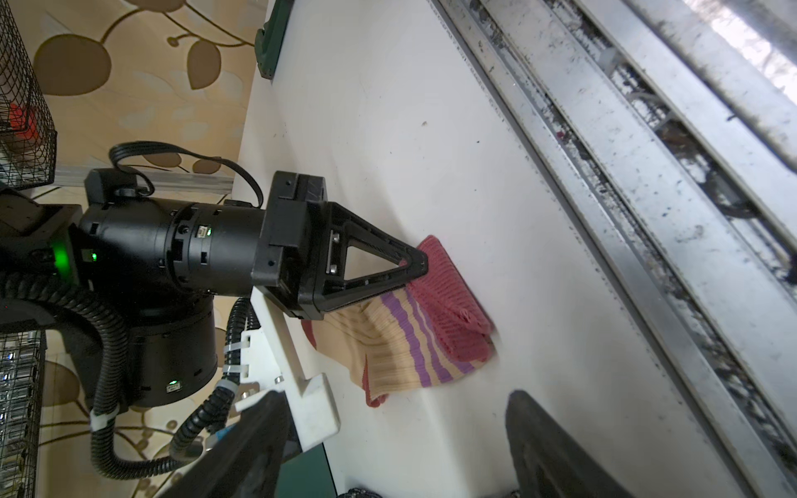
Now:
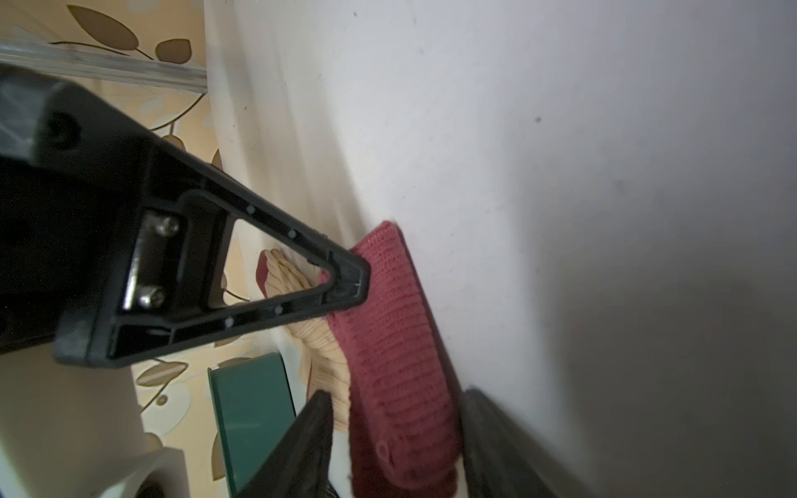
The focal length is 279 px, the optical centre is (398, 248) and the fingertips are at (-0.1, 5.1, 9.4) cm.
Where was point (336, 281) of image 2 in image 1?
[412, 262]
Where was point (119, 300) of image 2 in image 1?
[325, 268]
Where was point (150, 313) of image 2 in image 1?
[335, 275]
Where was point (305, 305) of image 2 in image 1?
[398, 275]
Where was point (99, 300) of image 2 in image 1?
[316, 269]
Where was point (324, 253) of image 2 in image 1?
[403, 248]
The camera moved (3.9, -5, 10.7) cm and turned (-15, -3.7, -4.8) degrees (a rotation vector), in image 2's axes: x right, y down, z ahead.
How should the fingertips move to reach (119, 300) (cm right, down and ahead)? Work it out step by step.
Same point in image 1: (325, 268)
Lens distortion: small
Without the rotation = (325, 268) rotated by (15, 3.7, 4.8) degrees = (345, 189)
Disparity in x = 345 - 119 = 226 px
Pixels from centre = 345 - 398 = -53 px
Depth = (focal length · move right - pixels from centre · move ahead) / disparity = (279 · 3.9 - (-53) · 10.7) / 226 = (1088.1 - (-567.1)) / 226 = 1655.2 / 226 = 7.3 cm
Right of the camera = (x - centre x) · depth / focal length = (119 - 398) · 7.3 / 279 = -7.3 cm
Down from the camera = (y - centre y) · depth / focal length = (300 - 248) · 7.3 / 279 = 1.4 cm
Offset = (right, down, depth) - fingertips = (-7.3, 1.4, 7.3) - (-0.1, 5.1, 9.4) = (-7.2, -3.7, -2.1) cm
Between the fingers? no
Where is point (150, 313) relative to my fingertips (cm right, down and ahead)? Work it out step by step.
Same point in image 1: (335, 275)
Lens distortion: small
Without the rotation = (335, 275) rotated by (15, 3.7, 4.8) degrees = (354, 197)
Disparity in x = 354 - 150 = 204 px
Pixels from centre = 354 - 398 = -44 px
Depth = (focal length · move right - pixels from centre · move ahead) / disparity = (279 · 3.9 - (-44) · 10.7) / 204 = (1088.1 - (-470.8)) / 204 = 1558.9 / 204 = 7.6 cm
Right of the camera = (x - centre x) · depth / focal length = (150 - 398) · 7.6 / 279 = -6.8 cm
Down from the camera = (y - centre y) · depth / focal length = (313 - 248) · 7.6 / 279 = 1.8 cm
Offset = (right, down, depth) - fingertips = (-6.8, 1.8, 7.6) - (-0.1, 5.1, 9.4) = (-6.7, -3.3, -1.8) cm
Between the fingers? no
